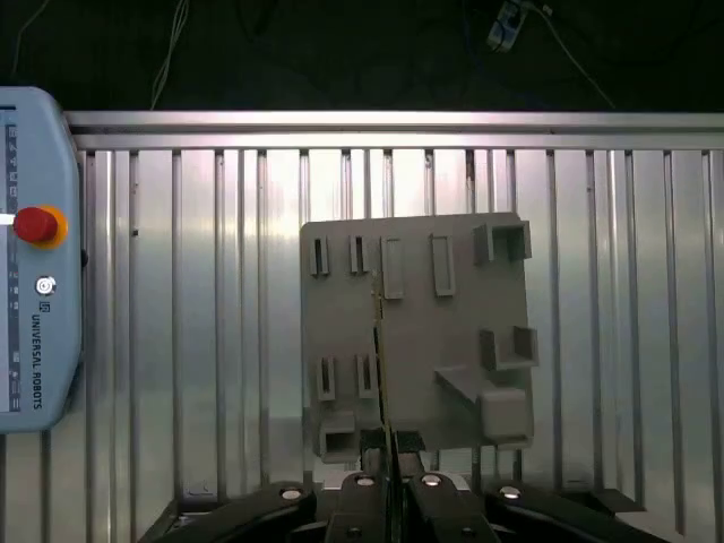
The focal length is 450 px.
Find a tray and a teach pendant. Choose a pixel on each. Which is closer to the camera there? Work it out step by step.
Tray: at (430, 328), depth ~ 41.4 cm
Teach pendant: at (34, 260), depth ~ 37.5 cm
Comparison: 37.5 < 41.4
Closer: teach pendant
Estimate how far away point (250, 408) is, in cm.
41.2
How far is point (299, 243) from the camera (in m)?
0.42
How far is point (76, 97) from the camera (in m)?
1.23
